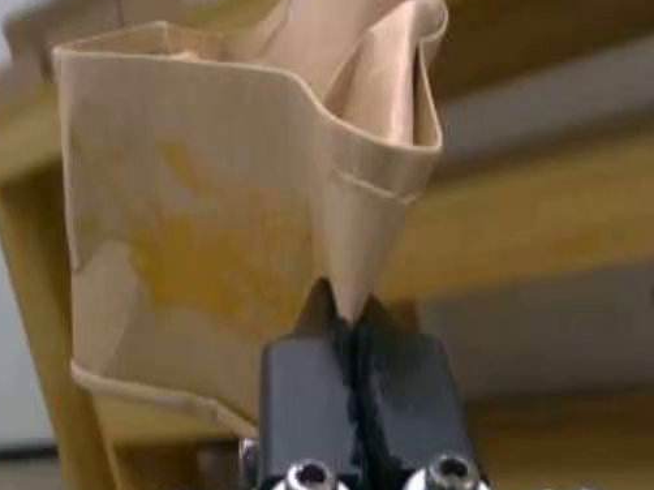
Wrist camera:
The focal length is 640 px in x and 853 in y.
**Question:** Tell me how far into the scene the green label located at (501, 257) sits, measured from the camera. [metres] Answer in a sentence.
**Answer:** The camera can't see the green label from here.

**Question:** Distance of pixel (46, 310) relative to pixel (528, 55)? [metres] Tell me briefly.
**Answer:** ~1.05 m

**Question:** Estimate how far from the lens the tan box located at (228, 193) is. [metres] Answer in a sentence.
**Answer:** That's 0.15 m.

